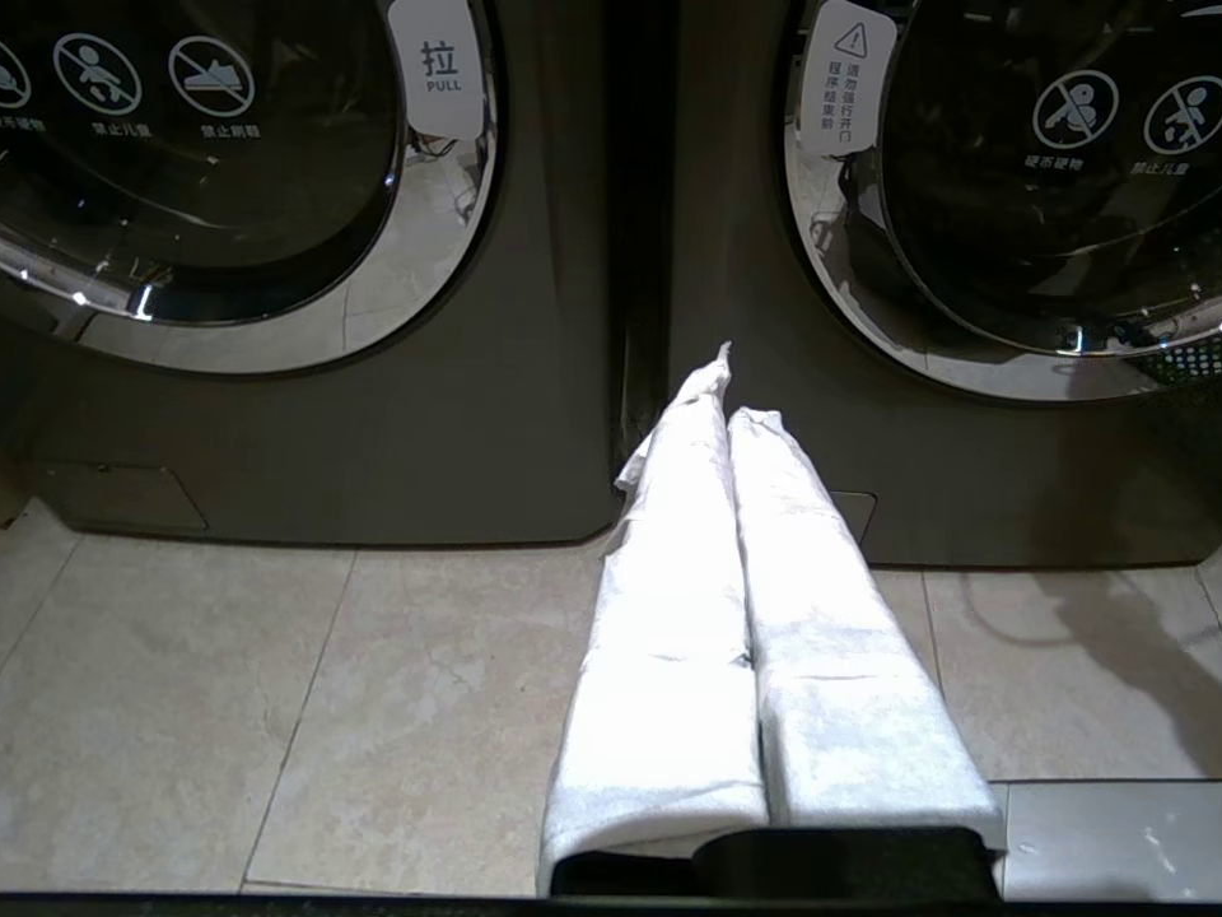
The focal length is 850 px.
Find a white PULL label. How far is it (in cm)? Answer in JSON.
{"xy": [826, 103], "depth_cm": 56.9}
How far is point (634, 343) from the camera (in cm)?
82.5
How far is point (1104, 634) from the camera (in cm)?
94.6
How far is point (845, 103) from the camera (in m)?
0.568
